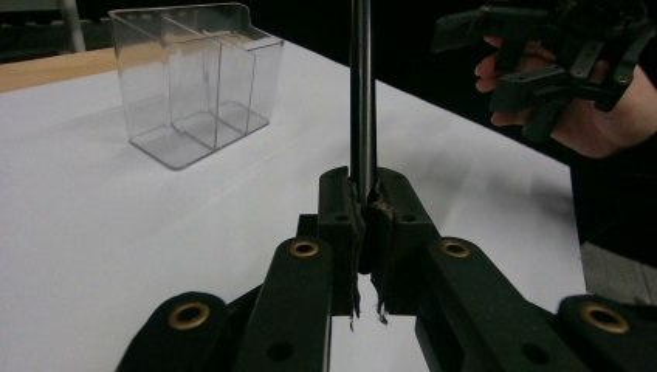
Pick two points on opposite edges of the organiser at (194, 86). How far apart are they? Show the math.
True size: about 13.0 cm
Opposite edges: (121, 91), (276, 81)
Size in pixels = sqrt((276 - 121)^2 + (91 - 81)^2) = 155 px
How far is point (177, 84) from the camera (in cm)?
22.8
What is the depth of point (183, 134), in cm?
25.5
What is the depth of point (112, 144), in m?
0.273
